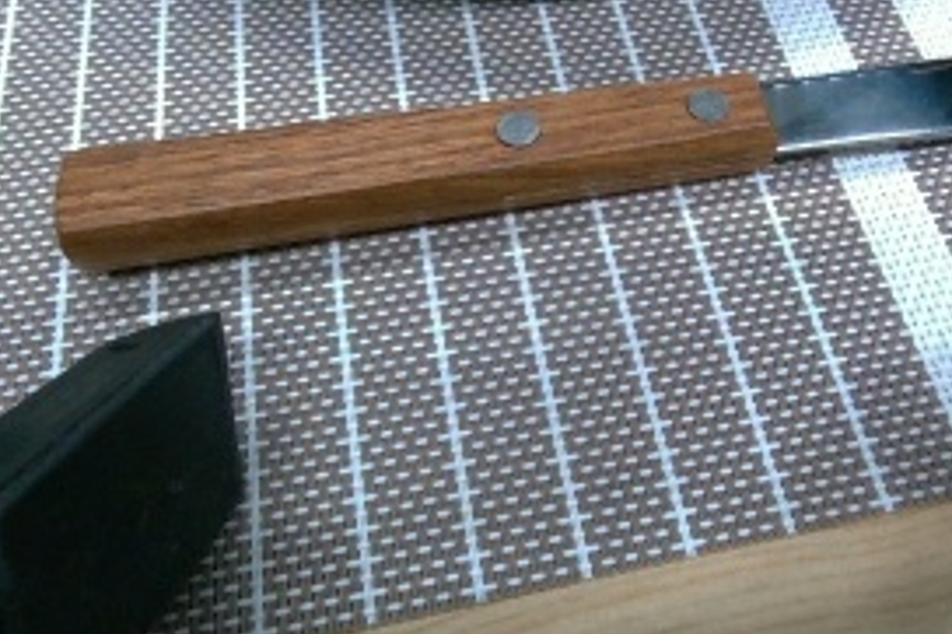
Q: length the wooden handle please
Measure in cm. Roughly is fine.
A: Approximately 10 centimeters.
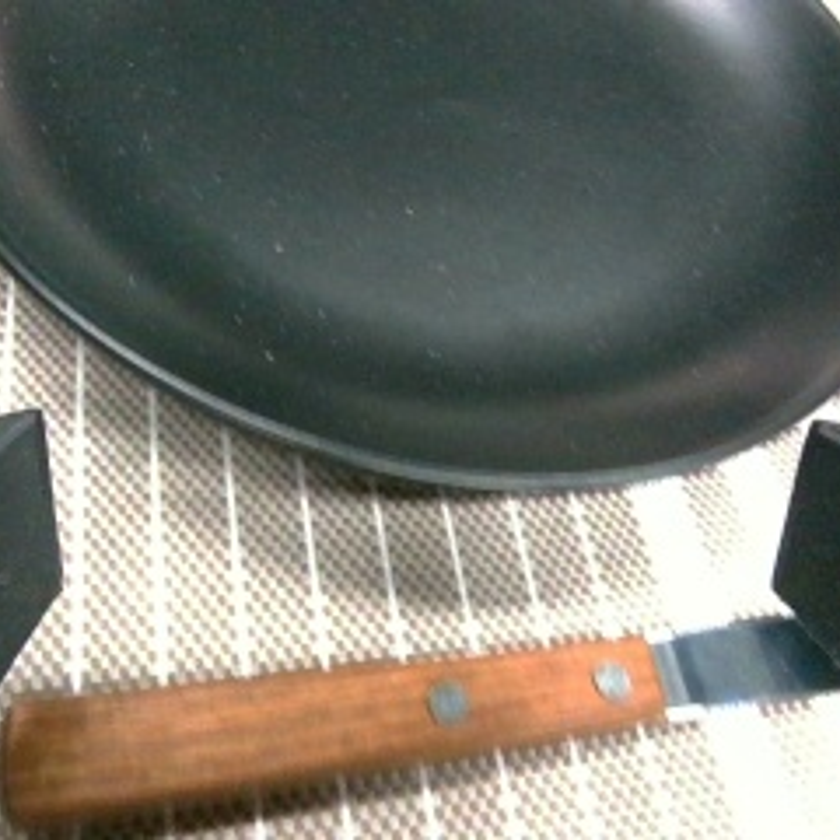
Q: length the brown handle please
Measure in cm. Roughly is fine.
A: Approximately 10 centimeters.
